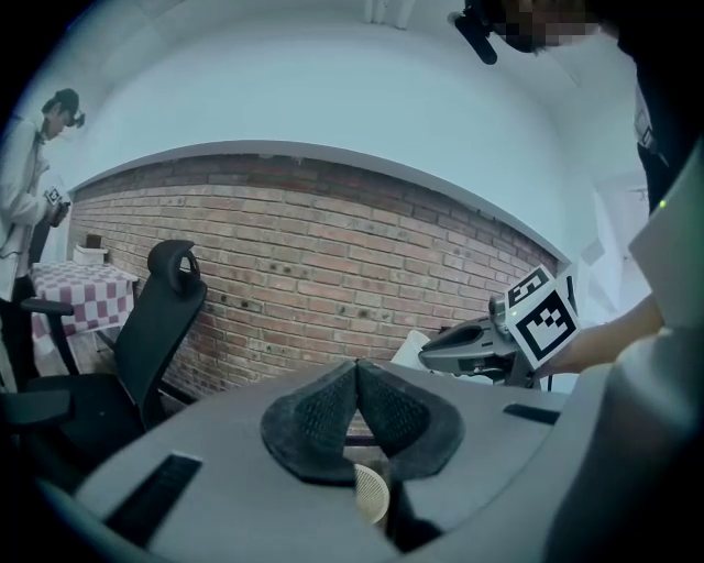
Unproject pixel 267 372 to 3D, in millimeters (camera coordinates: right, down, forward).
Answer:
(-397, 430, 659)

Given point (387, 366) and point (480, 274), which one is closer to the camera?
point (387, 366)

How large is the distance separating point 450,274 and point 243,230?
3.042ft

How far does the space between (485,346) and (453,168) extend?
687 mm

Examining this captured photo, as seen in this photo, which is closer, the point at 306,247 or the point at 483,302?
the point at 306,247

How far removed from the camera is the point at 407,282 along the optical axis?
68.8 cm

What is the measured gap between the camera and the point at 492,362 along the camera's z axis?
0.144 meters

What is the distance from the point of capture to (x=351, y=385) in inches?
3.75

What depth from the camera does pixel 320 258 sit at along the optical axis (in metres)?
0.645

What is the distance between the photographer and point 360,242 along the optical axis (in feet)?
2.151

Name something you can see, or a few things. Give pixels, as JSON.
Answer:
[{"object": "bin", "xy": [372, 490]}]

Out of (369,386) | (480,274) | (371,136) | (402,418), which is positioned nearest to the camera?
(402,418)

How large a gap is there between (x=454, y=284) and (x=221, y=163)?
4.069 feet

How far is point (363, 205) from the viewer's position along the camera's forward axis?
0.644 m

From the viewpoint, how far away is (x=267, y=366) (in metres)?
0.658

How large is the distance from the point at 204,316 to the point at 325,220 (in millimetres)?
709

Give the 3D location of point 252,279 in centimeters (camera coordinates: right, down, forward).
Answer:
(-41.7, 0.3, 62.3)

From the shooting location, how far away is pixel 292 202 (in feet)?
2.019
